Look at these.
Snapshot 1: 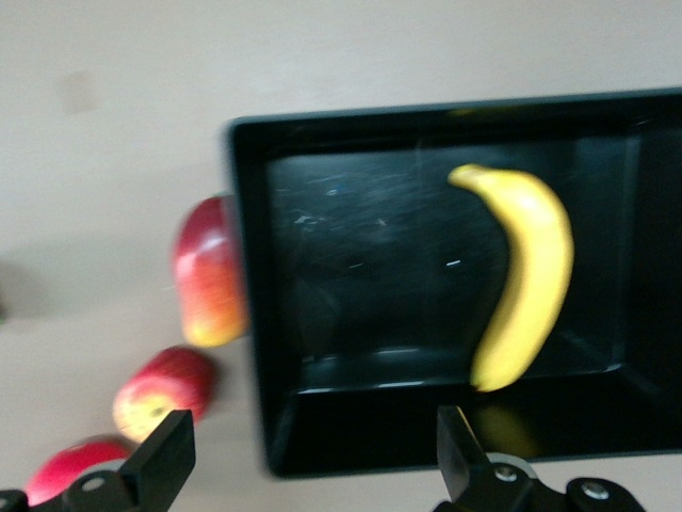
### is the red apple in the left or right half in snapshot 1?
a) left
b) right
a

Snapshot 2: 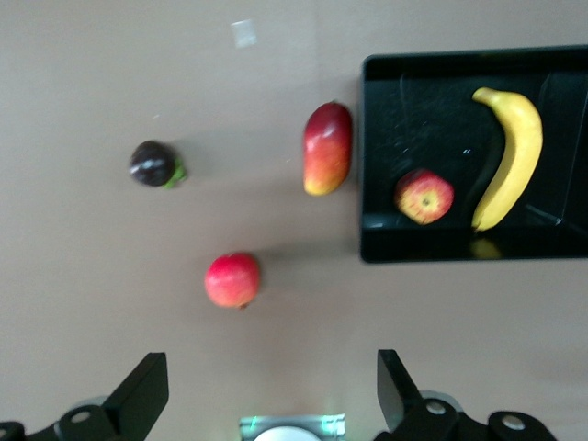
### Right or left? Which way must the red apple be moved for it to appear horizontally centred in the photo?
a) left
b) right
a

